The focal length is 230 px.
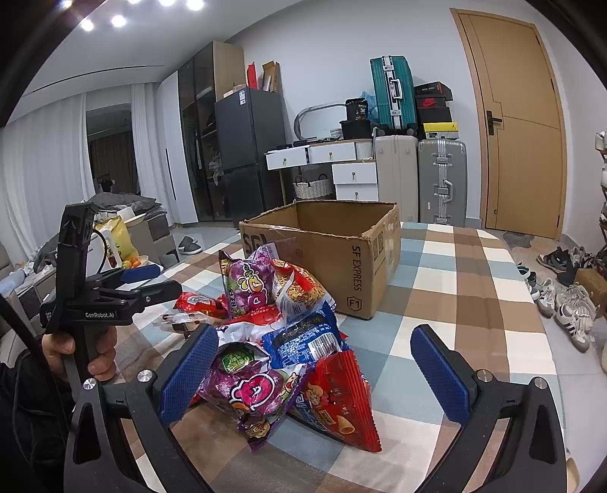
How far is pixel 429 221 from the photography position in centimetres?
176.7

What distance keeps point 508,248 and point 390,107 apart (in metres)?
1.60

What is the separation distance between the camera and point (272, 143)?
2.42 meters

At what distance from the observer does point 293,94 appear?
226.9 cm

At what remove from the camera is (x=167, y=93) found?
8.236 ft

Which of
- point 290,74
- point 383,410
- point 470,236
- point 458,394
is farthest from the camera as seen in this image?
point 290,74

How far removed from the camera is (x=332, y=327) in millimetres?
216

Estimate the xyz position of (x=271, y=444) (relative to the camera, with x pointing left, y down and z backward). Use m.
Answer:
(0.039, 0.163, -0.158)

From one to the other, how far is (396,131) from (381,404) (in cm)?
204.3

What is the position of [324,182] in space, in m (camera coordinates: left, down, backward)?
(-0.094, -0.805, -2.263)

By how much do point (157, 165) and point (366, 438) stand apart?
176.41 inches

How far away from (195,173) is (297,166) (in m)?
1.80

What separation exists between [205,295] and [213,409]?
0.27m

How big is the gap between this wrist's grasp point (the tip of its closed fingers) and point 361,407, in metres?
0.08

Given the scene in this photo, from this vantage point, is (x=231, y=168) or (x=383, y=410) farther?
(x=231, y=168)

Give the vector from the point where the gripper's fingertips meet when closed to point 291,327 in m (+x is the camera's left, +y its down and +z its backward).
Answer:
(0.023, 0.024, -0.080)

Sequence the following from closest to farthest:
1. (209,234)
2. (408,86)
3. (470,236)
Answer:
(470,236), (408,86), (209,234)

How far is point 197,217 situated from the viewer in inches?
135.23

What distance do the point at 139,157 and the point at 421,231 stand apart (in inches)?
169.79

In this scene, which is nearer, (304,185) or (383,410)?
(383,410)

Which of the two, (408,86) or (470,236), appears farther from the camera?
(408,86)

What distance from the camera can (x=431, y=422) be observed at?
156 mm

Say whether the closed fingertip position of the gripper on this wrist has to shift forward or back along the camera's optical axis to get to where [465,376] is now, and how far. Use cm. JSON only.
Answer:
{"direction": "back", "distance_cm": 6.7}

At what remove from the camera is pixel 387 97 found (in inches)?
59.76

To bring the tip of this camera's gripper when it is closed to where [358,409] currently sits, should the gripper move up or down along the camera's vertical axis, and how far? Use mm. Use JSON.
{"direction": "down", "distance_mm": 75}

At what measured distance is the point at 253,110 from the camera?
2.09 metres

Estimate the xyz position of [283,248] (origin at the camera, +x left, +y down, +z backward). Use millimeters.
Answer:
(43, -18, -321)
